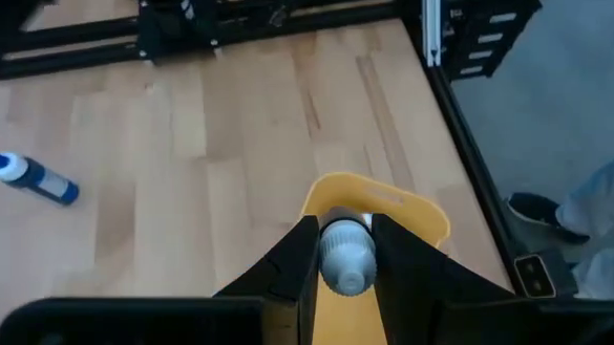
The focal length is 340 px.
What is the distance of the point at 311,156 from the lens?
1.506 ft

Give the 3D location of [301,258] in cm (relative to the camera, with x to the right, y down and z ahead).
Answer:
(-0.1, 1.8, 7.3)

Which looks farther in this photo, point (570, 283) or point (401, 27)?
point (401, 27)

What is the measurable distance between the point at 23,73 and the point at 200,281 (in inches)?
17.37

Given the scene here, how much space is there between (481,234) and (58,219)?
530 millimetres

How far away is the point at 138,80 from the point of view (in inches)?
20.65

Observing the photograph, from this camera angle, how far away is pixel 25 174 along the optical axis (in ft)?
1.218

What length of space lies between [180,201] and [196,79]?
0.198 meters

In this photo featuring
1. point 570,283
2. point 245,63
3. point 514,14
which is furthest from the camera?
point 514,14

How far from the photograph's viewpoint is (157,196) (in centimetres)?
44.3

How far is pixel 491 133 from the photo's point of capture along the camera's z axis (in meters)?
1.263

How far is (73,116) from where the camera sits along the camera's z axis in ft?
1.640

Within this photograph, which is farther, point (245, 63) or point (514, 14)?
point (514, 14)

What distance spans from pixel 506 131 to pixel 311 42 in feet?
3.423

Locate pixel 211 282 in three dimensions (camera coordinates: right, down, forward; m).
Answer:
(-0.110, 0.128, 0.396)

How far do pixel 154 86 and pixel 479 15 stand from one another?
54.2 centimetres

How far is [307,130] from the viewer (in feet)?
1.562

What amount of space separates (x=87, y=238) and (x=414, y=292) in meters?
0.463

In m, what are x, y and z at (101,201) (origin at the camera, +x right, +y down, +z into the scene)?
(-0.265, 0.038, 0.443)

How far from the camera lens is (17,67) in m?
0.528

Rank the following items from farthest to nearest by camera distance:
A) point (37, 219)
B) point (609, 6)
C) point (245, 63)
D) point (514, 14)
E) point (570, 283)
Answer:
point (609, 6), point (514, 14), point (245, 63), point (37, 219), point (570, 283)

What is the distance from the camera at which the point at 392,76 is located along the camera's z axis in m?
0.512

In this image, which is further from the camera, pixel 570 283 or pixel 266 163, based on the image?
pixel 266 163
